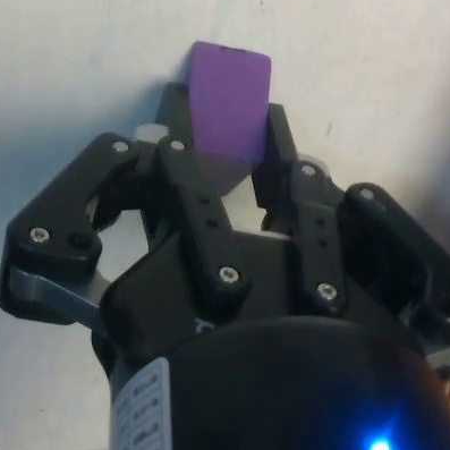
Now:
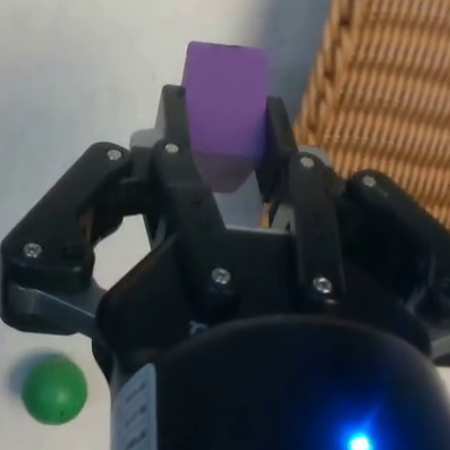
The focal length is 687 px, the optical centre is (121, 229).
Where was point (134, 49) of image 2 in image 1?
[319, 83]
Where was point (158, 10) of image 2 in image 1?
[367, 32]
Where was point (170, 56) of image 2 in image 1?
[367, 97]
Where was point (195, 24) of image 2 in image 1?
[414, 56]
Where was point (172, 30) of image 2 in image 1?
[380, 61]
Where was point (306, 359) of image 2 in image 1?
on the gripper
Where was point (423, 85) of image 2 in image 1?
out of view
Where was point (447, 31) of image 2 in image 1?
out of view
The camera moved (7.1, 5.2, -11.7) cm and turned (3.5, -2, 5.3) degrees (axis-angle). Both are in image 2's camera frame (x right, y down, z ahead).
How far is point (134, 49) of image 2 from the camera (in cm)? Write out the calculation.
Match in image 1: (319, 83)
Lens distortion: small
Without the rotation = (319, 83) rotated by (-3.5, 2, -5.3) degrees = (330, 106)
Disparity in x = 330 - 134 = 196 px
Pixels from centre = 330 - 121 = 209 px
Depth = (focal length * move right - pixels from centre * move ahead) / disparity = (687 * 7.1 - 209 * (-11.7)) / 196 = (4877.7 - (-2445.3)) / 196 = 7323 / 196 = 37.4 cm
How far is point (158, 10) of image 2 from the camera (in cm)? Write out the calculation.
Match in image 1: (367, 32)
Lens distortion: small
Without the rotation = (367, 32) rotated by (-3.5, 2, -5.3) degrees = (373, 52)
Disparity in x = 373 - 158 = 215 px
Pixels from centre = 373 - 121 = 252 px
Depth = (focal length * move right - pixels from centre * move ahead) / disparity = (687 * 7.1 - 252 * (-11.7)) / 215 = (4877.7 - (-2948.4)) / 215 = 7826.1 / 215 = 36.4 cm
